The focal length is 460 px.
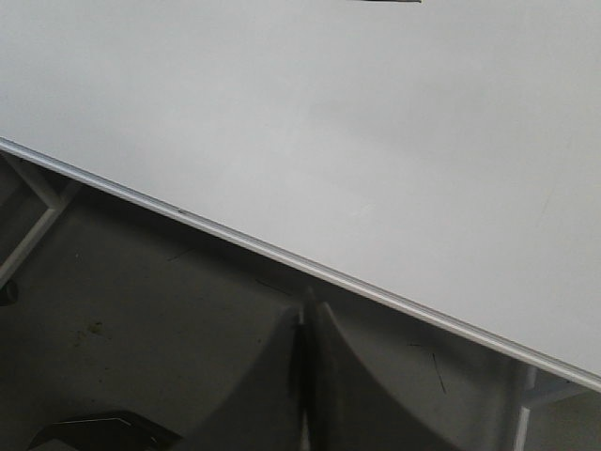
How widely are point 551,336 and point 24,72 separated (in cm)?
61.9

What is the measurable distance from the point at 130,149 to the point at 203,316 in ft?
1.970

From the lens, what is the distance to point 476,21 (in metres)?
0.349

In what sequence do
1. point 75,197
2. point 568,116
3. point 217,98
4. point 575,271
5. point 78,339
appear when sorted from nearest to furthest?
point 568,116
point 575,271
point 217,98
point 78,339
point 75,197

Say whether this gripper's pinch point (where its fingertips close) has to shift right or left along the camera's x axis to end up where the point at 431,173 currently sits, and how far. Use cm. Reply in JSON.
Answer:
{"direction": "right", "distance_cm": 11.3}

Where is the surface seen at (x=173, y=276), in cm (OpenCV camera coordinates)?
(-30.6, 14.3, 107.9)

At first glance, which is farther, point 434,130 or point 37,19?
point 37,19

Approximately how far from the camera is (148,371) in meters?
0.974

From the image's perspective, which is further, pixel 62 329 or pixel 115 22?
pixel 62 329

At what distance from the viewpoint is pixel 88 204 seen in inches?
46.10

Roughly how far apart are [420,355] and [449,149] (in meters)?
0.726

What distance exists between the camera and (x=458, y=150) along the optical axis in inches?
15.51

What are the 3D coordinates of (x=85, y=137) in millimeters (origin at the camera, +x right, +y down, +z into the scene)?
(-250, -89, 532)

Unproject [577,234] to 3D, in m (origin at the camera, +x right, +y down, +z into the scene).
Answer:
(0.230, 0.016, 0.390)

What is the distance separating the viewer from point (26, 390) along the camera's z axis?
944 mm

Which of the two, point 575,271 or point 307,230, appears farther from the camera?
point 307,230

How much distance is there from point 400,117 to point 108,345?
864 millimetres

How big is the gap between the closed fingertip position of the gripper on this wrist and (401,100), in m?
0.315

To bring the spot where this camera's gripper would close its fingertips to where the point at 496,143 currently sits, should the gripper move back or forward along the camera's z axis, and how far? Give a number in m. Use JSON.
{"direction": "forward", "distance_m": 0.264}

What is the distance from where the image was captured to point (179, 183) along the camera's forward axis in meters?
0.510

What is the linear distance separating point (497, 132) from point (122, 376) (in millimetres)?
893

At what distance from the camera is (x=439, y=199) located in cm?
41.7

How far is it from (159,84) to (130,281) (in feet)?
2.317

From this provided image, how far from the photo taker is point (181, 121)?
0.482 metres

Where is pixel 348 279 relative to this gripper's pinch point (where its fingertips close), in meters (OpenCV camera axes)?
(0.046, 0.035, 0.365)

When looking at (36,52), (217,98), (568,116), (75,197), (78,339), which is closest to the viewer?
(568,116)

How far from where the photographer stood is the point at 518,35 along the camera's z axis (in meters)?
0.344
